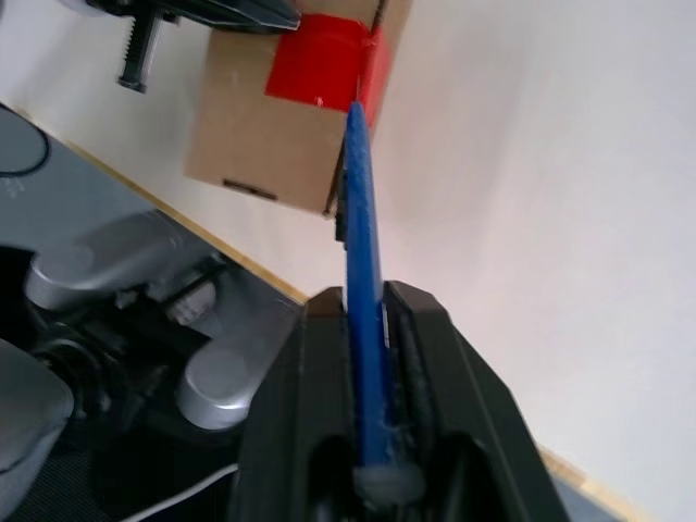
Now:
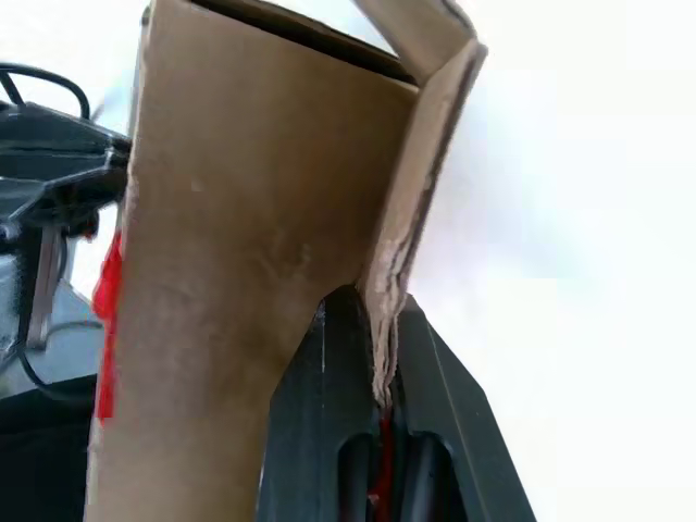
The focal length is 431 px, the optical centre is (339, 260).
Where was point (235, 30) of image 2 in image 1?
out of view
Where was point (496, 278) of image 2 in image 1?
[381, 146]
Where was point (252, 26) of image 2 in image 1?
out of view
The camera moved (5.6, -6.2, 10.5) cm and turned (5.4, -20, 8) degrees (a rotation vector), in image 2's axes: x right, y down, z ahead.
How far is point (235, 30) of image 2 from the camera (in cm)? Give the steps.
Match in image 1: out of view, so can't triangulate
Depth: about 8.1 cm
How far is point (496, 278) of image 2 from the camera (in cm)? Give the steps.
Match in image 1: (381, 146)
Lens distortion: small
Without the rotation = (381, 146) rotated by (-5.4, 20, -8) degrees = (526, 164)
Disparity in y = 164 - 278 = -114 px
Pixels from centre = 164 - 260 = -96 px
Depth = (focal length * move down - pixels from centre * move ahead) / disparity = (431 * (-6.2) - (-96) * 10.5) / (-114) = (-2672.2 - (-1008)) / (-114) = -1664.2 / (-114) = 14.6 cm
